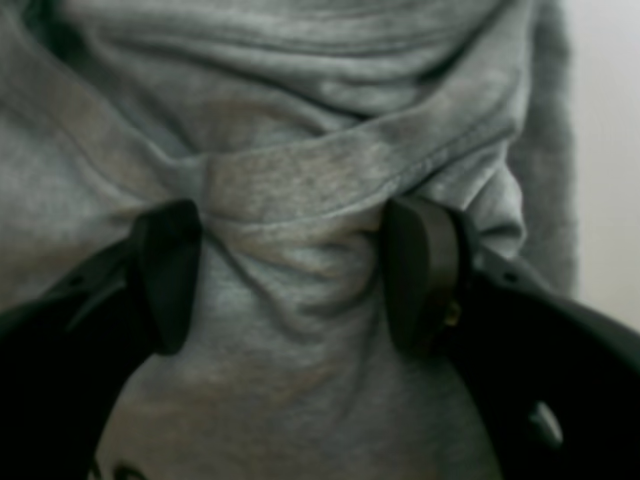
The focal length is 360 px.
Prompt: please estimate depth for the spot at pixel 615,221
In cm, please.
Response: Approx. 11.3 cm

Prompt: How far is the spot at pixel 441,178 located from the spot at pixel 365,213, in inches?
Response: Approx. 0.9 in

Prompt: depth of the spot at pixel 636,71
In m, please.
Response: Approx. 0.110 m

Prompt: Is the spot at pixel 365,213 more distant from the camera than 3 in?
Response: Yes

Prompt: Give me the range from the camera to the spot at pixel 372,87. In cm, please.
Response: Approx. 10.2 cm

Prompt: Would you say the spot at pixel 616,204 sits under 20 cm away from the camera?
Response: Yes

